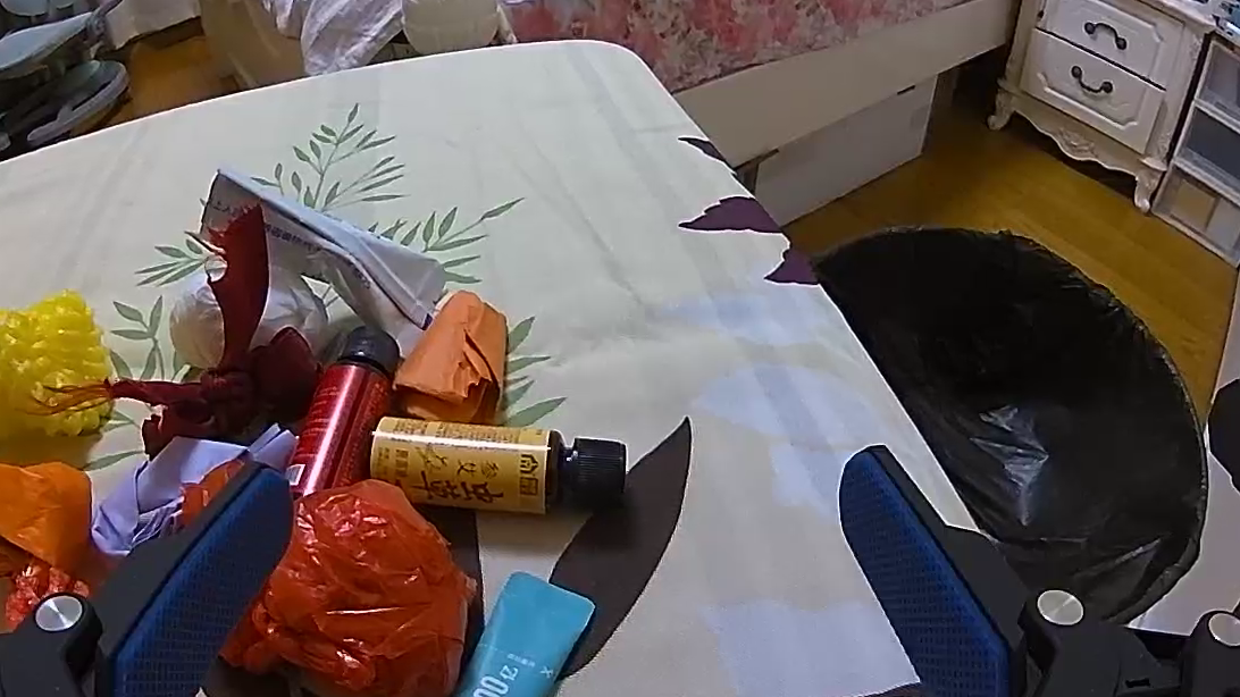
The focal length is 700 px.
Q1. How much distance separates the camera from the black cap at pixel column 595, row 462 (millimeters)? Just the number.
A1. 180

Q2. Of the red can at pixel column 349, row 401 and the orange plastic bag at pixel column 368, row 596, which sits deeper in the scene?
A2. red can

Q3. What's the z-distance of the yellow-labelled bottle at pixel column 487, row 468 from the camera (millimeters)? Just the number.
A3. 177

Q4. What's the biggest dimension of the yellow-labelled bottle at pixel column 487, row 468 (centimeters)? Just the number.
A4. 6.9

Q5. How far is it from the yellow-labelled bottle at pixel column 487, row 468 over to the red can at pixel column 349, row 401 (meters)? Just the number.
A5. 0.047

